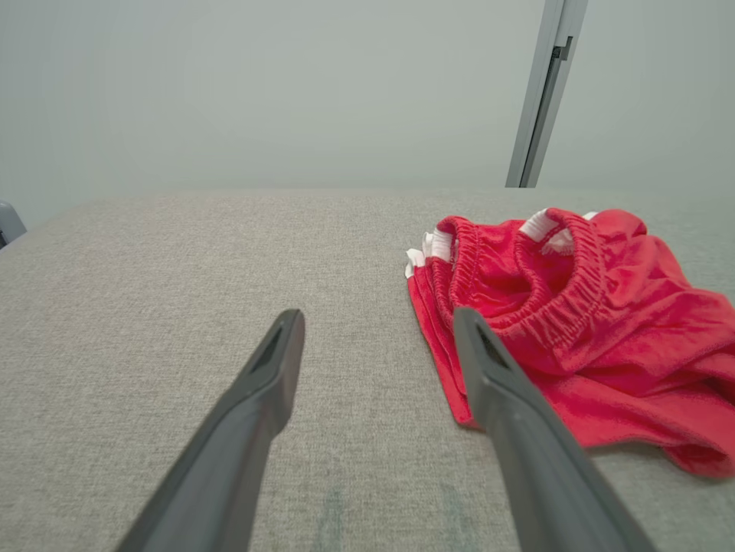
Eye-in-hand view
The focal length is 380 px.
**Between the spot at pixel 174,64 and the spot at pixel 227,441, which is nearer the lens?**
the spot at pixel 227,441

**What depth would a depth sensor at the camera report for the spot at pixel 85,218? Give it in inches. Roughly is fine.**
about 15 inches

**How far does the spot at pixel 63,175 sit from the spot at pixel 182,294? Give it in inches. Roughly is fine.**
about 23 inches

**What is the depth value of the spot at pixel 257,434? Give it in inches. Roughly is fine.**
about 3 inches

